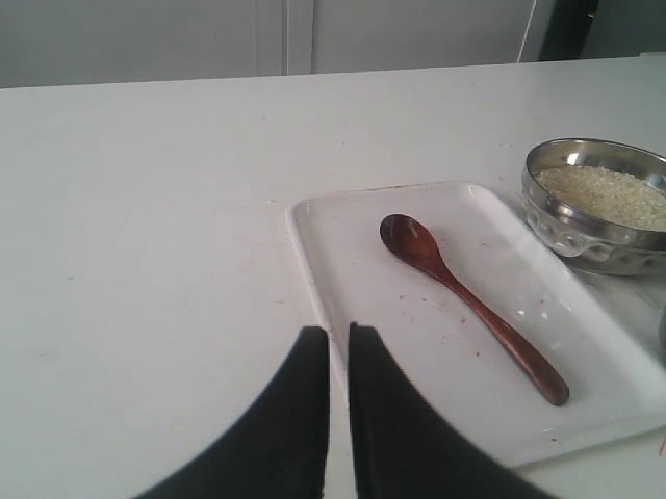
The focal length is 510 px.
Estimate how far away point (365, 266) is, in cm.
43.7
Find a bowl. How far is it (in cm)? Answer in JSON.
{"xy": [583, 234], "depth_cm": 41.7}
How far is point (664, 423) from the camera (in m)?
0.334
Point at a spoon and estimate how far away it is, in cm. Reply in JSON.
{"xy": [472, 305], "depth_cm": 40.2}
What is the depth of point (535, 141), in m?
0.641
